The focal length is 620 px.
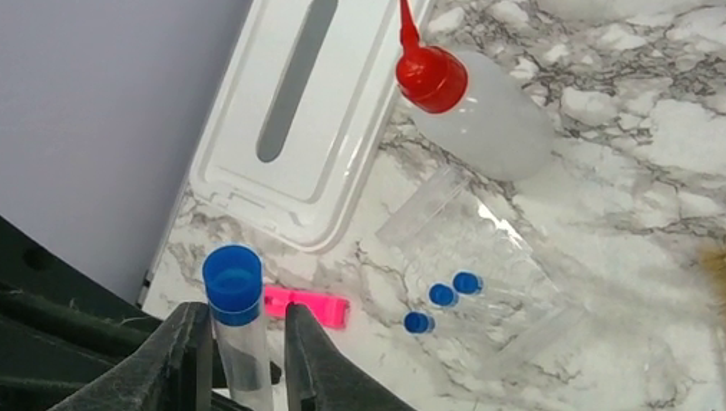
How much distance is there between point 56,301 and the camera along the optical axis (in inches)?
6.60

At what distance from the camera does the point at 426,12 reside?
0.54 meters

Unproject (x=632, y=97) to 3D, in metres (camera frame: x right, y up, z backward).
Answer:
(0.170, 0.069, -0.433)

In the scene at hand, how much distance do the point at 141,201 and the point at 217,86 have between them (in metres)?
0.16

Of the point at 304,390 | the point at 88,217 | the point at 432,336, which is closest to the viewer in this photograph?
the point at 304,390

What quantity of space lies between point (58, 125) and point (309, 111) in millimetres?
259

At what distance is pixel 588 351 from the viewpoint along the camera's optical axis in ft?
1.34

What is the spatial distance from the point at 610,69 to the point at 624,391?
0.21 m

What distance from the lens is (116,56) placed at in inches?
24.71

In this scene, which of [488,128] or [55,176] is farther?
[55,176]

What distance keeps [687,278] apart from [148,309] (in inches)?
20.17

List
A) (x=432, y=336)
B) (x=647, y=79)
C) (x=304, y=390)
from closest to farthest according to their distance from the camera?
(x=304, y=390)
(x=647, y=79)
(x=432, y=336)

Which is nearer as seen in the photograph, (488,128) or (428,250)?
(488,128)

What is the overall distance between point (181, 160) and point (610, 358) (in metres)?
0.51

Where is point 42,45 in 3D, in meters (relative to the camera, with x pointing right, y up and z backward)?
(-0.308, 0.155, -0.567)

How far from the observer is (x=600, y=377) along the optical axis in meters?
0.40

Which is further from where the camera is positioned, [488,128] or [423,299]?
[423,299]

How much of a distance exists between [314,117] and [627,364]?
316 millimetres

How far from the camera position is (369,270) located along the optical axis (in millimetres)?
513

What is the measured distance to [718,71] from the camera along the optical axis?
0.41 metres

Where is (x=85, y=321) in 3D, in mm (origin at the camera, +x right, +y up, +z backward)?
(-80, -33, -168)

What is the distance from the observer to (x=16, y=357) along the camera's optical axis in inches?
6.07

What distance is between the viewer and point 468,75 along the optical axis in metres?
0.37
